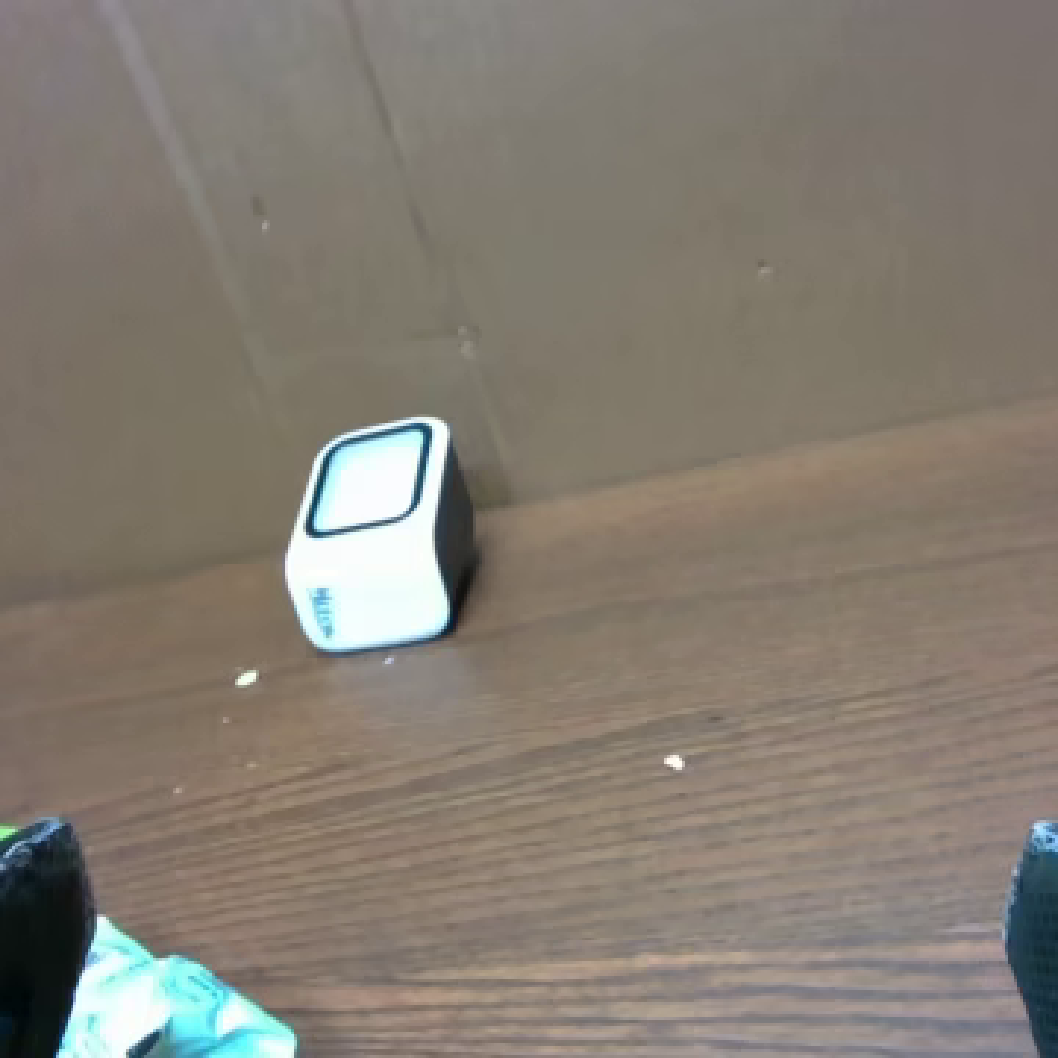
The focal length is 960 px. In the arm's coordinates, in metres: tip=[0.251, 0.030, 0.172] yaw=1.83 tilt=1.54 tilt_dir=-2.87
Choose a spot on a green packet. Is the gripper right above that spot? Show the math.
Green packet: pixel (157, 1009)
Spot straight below the gripper: below the picture
Error right in the picture ≈ -0.159 m
Error up in the picture ≈ 0.116 m
Picture right, in the arm's axes = (cos(yaw), sin(yaw)) = (cos(1.83), sin(1.83)) = (-0.256, 0.967)
Picture up, in the arm's axes = (-sin(yaw), cos(yaw)) = (-0.967, -0.256)
Move = error right * picture right + error up * picture up = -0.159 * (-0.256, 0.967) + 0.116 * (-0.967, -0.256) = (-0.071, -0.183) m
Target = tip + move = (0.251, 0.030) + (-0.071, -0.183) = (0.180, -0.153) m
Distance to move = sqrt((-0.071)^2 + (-0.183)^2) = 0.196 m
Lined up (within 0.02 m)? 0.196 >= 0.02, so no
